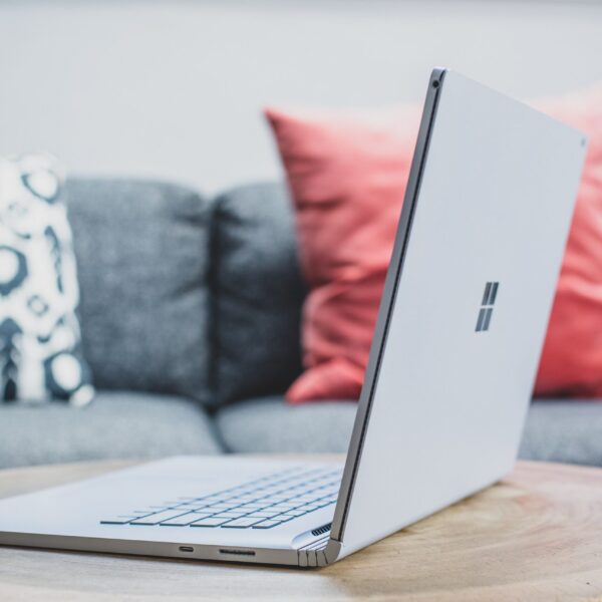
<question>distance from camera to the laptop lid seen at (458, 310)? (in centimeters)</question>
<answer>74.9</answer>
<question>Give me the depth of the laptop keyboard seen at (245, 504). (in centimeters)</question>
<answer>77.4</answer>
